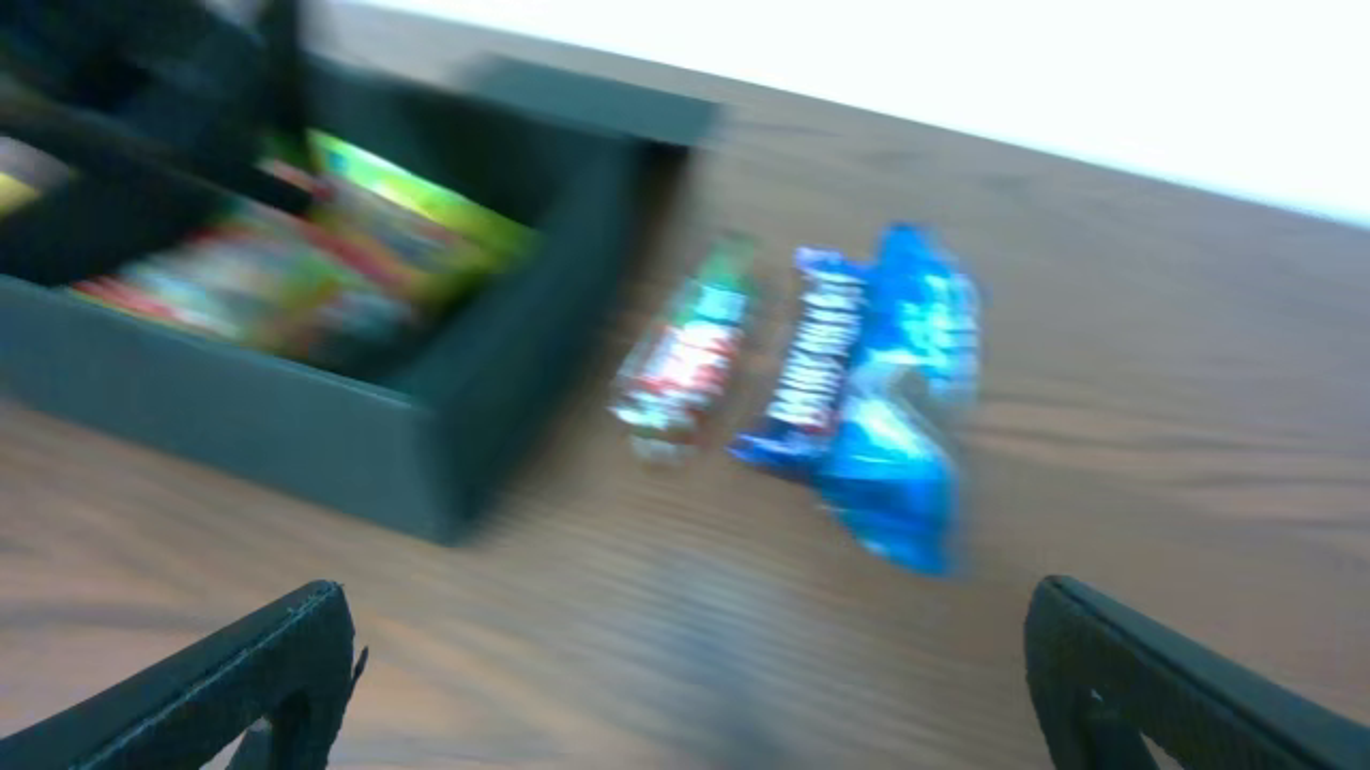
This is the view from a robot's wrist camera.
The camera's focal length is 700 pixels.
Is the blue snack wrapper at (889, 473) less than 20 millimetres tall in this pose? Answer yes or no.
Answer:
No.
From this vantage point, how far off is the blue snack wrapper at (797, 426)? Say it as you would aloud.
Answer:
Two hundred eighty-four millimetres.
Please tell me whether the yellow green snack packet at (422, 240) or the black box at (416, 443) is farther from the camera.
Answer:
The yellow green snack packet.
